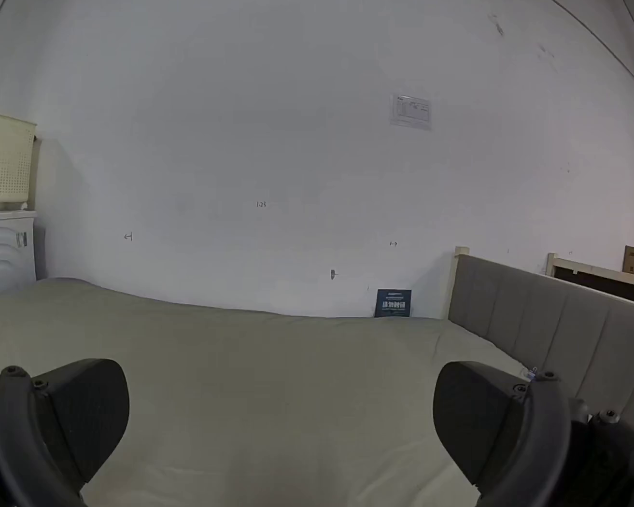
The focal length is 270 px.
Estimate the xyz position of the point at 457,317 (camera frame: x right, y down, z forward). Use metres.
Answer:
(0.634, 0.294, 1.128)

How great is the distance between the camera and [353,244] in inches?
47.63

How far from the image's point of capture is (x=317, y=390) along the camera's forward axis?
640 mm

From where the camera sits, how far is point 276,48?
103.8 cm

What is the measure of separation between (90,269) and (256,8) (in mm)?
1605

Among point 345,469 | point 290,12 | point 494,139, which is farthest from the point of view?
point 494,139

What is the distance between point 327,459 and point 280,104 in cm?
124.5

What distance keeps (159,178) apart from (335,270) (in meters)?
0.904

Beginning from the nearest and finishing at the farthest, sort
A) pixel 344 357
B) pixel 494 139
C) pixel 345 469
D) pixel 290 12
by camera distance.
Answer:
pixel 345 469 → pixel 344 357 → pixel 290 12 → pixel 494 139

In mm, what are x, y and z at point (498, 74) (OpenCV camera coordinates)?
(1119, -1011, 1169)

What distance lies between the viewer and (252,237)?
3.793ft

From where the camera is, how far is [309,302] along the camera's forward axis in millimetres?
1222

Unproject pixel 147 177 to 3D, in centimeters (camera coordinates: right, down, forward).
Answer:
(-77.1, -33.8, 106.3)

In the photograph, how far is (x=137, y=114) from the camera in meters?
1.007

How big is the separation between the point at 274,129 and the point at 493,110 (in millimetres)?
1216

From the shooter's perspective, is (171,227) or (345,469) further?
(171,227)

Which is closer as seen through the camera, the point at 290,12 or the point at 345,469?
the point at 345,469

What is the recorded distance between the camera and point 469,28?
3.623 ft

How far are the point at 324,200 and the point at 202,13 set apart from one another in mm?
1185

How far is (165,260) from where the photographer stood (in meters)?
1.125

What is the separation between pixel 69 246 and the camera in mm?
1052

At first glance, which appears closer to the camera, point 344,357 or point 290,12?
point 344,357

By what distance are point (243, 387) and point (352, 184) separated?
905 millimetres
